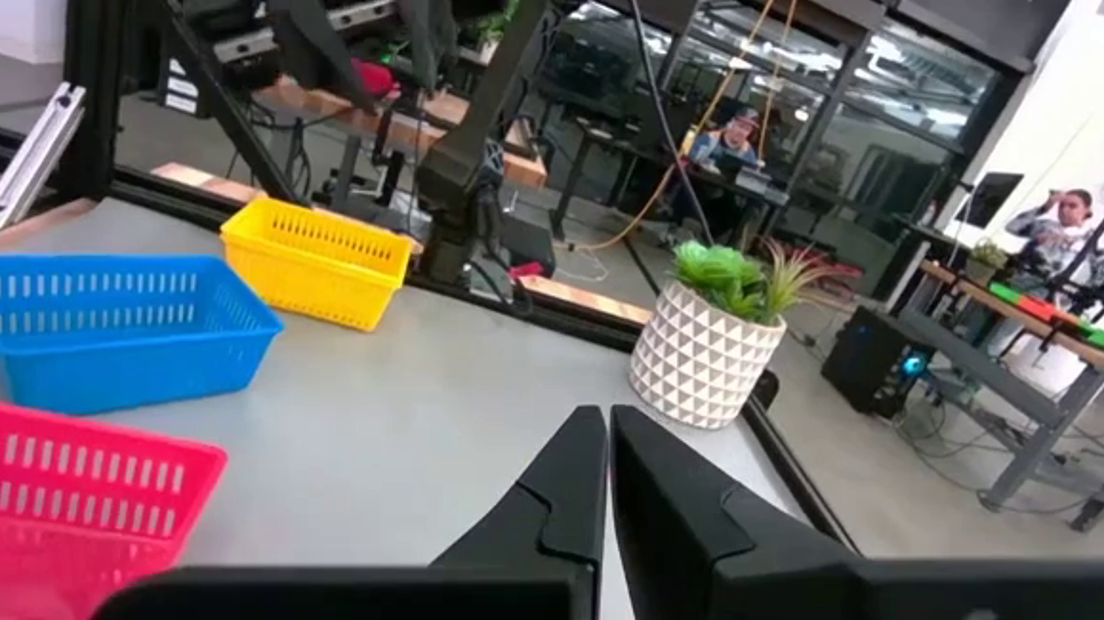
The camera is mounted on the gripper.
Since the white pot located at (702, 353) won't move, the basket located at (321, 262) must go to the right in the image to meet it.
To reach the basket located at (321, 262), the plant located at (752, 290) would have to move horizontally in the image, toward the left.
